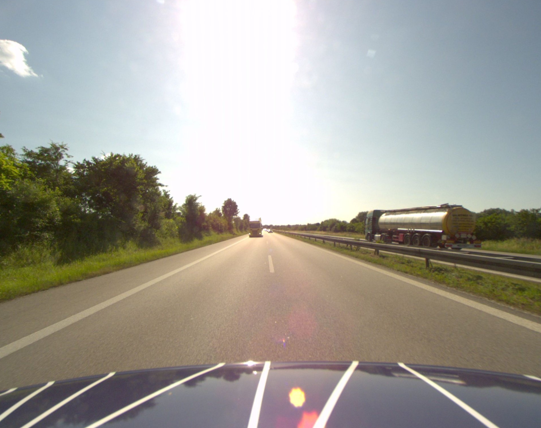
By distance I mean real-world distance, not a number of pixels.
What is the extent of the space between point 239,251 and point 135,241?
8488 millimetres

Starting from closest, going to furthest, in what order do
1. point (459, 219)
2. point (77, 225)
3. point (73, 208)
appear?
point (77, 225) < point (73, 208) < point (459, 219)

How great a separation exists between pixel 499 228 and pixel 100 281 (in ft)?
67.8

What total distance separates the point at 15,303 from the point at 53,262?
6607mm

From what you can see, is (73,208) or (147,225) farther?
(147,225)

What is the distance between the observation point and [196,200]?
124 feet

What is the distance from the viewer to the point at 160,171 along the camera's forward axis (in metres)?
28.1

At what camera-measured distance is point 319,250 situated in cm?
1803

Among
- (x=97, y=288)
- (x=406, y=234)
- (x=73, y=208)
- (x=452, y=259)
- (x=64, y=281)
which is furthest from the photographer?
(x=406, y=234)

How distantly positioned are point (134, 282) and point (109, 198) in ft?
64.4

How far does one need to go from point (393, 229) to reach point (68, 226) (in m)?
25.9

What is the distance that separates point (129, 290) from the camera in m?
7.17

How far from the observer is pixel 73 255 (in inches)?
514

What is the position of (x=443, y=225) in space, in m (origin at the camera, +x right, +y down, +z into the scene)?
(11.99, 0.88, 18.17)

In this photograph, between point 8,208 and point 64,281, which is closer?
point 64,281

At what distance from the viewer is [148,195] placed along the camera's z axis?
30.3 meters

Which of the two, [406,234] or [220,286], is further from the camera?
[406,234]

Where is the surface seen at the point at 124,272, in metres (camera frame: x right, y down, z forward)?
(-6.09, 2.46, 10.59)

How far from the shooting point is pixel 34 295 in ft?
22.6

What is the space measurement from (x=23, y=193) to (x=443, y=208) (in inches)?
967

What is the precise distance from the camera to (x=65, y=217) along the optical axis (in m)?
14.7

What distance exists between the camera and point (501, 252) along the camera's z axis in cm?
1528

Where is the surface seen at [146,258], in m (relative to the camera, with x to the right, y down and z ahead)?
(-6.84, 2.45, 14.05)
